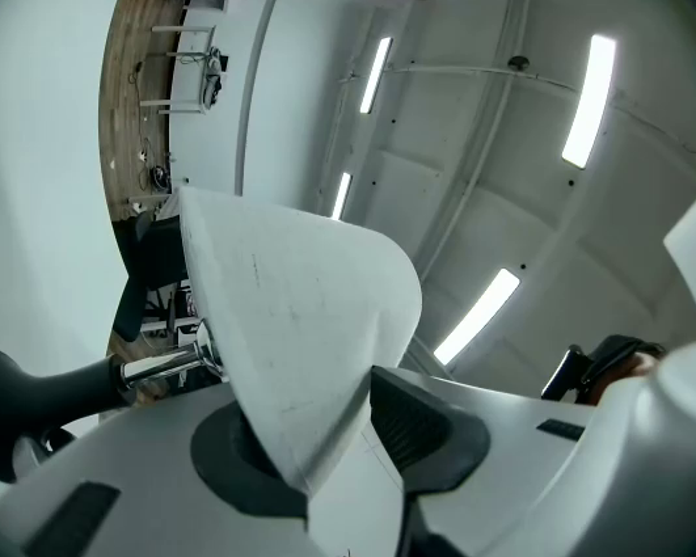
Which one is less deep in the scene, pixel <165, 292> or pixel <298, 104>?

Pixel <165, 292>.

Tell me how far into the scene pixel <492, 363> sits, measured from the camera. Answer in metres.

2.18 metres.

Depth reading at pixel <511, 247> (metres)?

1.91 metres.

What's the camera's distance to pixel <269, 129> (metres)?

2.84 metres.

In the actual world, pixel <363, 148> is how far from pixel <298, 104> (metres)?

1.50 metres.

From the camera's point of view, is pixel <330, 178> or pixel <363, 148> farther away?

Pixel <330, 178>.

